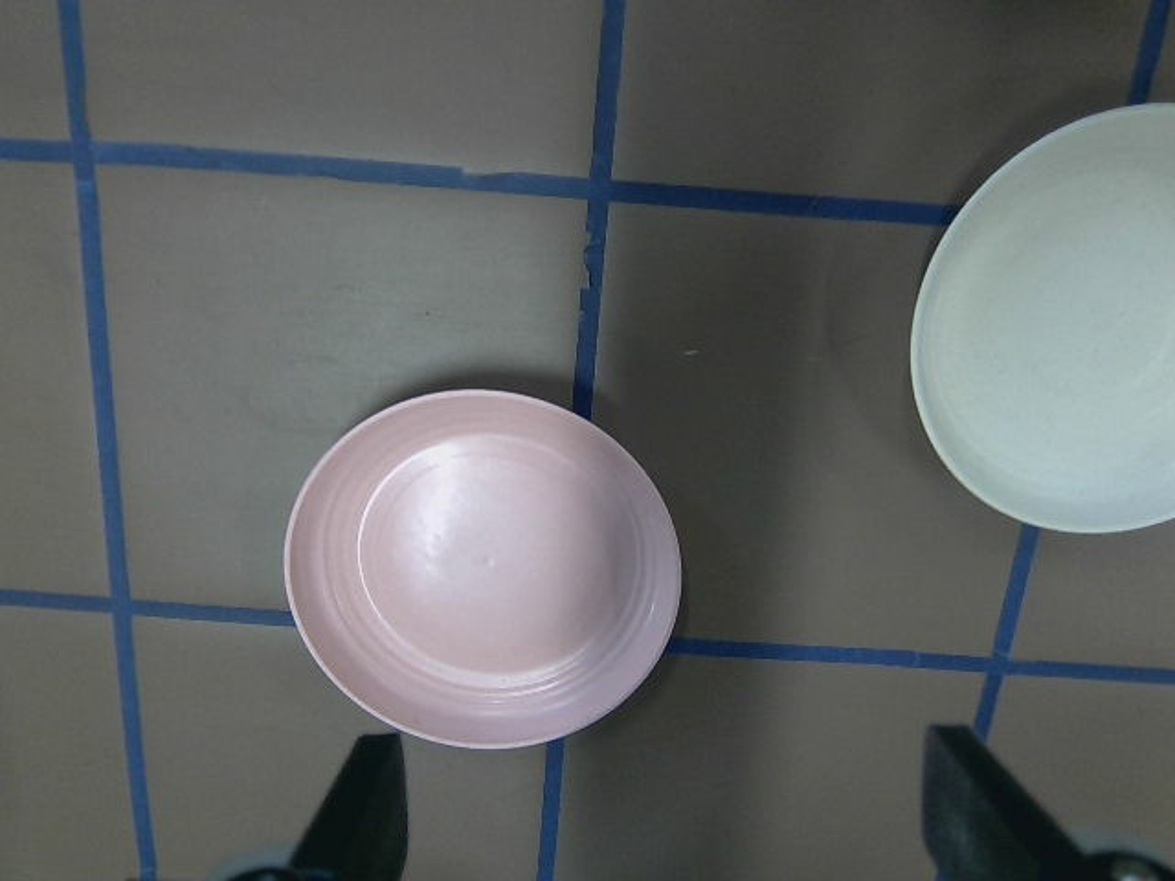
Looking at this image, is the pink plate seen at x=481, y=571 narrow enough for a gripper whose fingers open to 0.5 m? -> Yes.
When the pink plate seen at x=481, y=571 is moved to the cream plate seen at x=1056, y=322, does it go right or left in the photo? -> Right.
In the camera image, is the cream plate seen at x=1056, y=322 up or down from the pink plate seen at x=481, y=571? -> Up.
